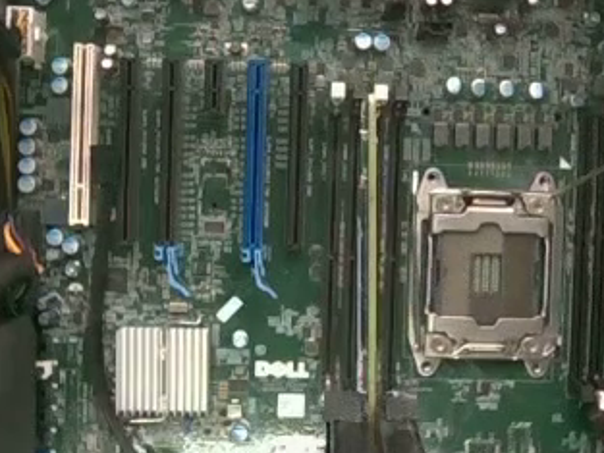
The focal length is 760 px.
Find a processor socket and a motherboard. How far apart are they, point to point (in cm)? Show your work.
Processor socket: pixel (487, 276), depth ~ 37.7 cm
Motherboard: pixel (483, 189), depth ~ 37.6 cm
Gap in the image plane ~ 4.3 cm
Depth gap = 37.7 - 37.6 = 0.1 cm
Total distance = sqrt(gap in the image plane**2 + depth gap**2) = sqrt(4.3**2 + 0.1**2) = 4.3 cm
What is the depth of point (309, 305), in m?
0.38
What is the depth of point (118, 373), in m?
0.36
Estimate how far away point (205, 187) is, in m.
0.37
